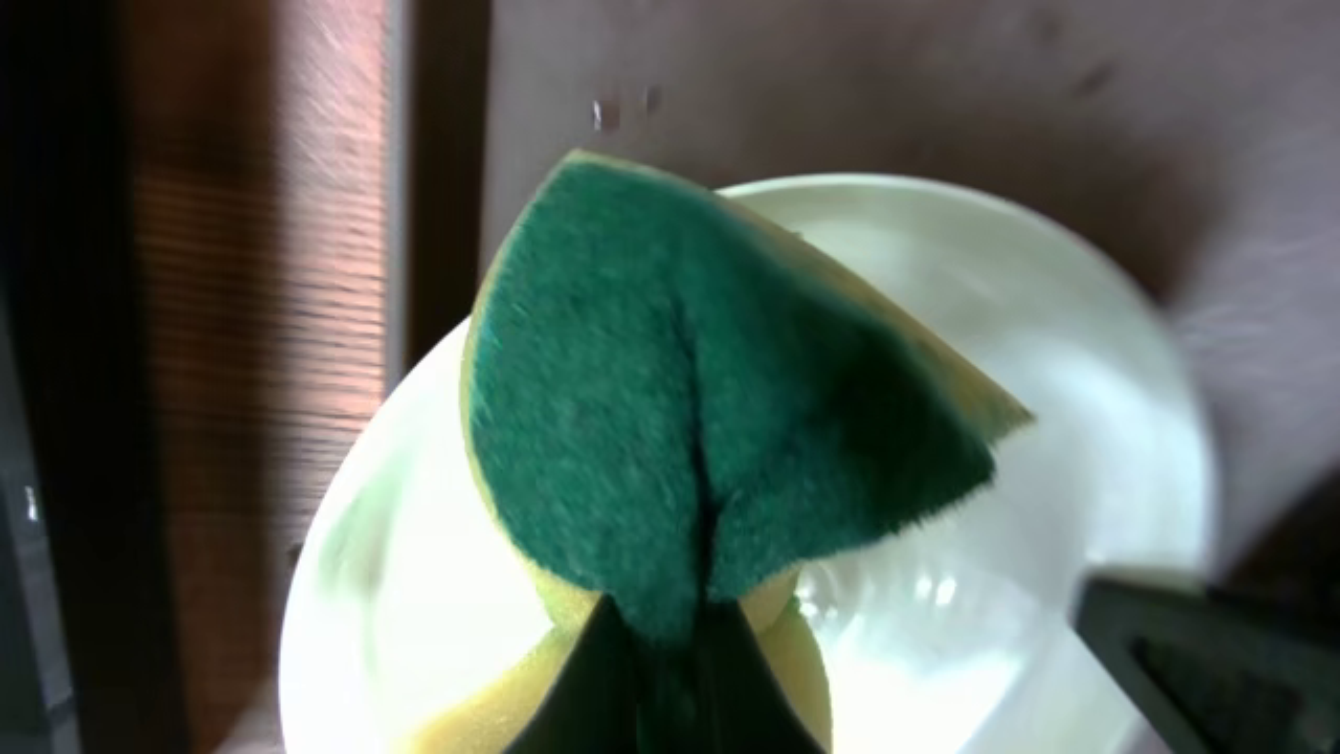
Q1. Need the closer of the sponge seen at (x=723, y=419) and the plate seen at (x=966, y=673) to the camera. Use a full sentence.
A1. In the comparison between the sponge seen at (x=723, y=419) and the plate seen at (x=966, y=673), the closer to the camera is the sponge.

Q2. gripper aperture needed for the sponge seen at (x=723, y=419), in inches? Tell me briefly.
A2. Width-wise, the sponge seen at (x=723, y=419) comes in at 2.4 inches.

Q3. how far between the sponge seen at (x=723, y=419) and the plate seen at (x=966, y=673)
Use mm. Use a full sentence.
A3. Measured point to point, the sponge seen at (x=723, y=419) and the plate seen at (x=966, y=673) are 133 millimeters apart.

